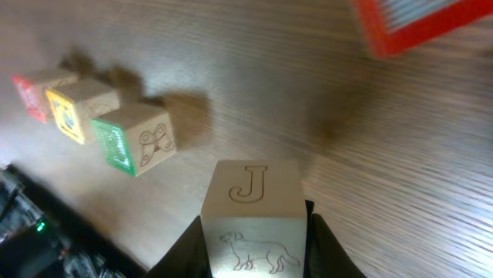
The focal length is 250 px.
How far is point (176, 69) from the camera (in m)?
0.128
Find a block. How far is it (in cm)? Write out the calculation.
Location: (254, 208)
Edges: (201, 219), (306, 219)
Apparent size = 306 - 201 = 105 px
True size ~ 2.8 cm
Distance = focal length * true size / apparent size = 250 * 2.8 / 105 = 6.7 cm
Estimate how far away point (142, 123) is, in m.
0.133
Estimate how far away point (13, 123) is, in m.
0.346
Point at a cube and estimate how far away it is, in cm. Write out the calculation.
Location: (85, 100)
Edges: (55, 119), (119, 102)
Apparent size = sqrt((119 - 55)**2 + (119 - 102)**2) = 66 px
True size ~ 4.2 cm
Distance = focal length * true size / apparent size = 250 * 4.2 / 66 = 15.9 cm
